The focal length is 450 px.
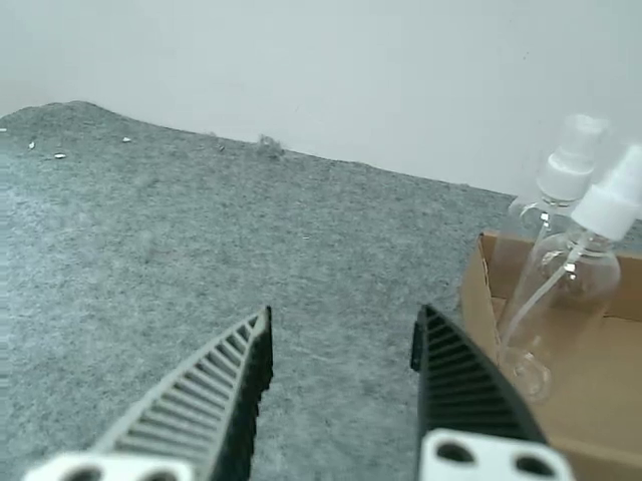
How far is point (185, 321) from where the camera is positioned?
1.081 ft

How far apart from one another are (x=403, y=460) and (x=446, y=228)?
0.267 m

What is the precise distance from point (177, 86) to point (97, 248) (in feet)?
1.011

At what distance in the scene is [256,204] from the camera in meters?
0.478

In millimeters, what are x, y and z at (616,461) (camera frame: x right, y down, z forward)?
(126, 92, 190)

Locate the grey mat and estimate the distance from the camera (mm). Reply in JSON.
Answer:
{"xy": [150, 230], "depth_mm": 425}

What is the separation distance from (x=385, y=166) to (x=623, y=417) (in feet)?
1.246

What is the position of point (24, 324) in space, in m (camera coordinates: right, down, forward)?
(-0.207, 0.057, 0.318)

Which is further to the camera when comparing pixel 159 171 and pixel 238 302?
pixel 159 171

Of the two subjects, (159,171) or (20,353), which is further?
(159,171)

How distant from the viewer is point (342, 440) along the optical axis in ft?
0.829

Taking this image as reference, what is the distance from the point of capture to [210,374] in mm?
98

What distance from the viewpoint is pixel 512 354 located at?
0.967ft

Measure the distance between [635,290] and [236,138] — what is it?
0.492 m

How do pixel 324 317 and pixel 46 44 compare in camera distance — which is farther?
pixel 46 44

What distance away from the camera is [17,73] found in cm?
69.2

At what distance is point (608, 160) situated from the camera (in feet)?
1.611

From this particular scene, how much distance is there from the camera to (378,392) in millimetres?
281
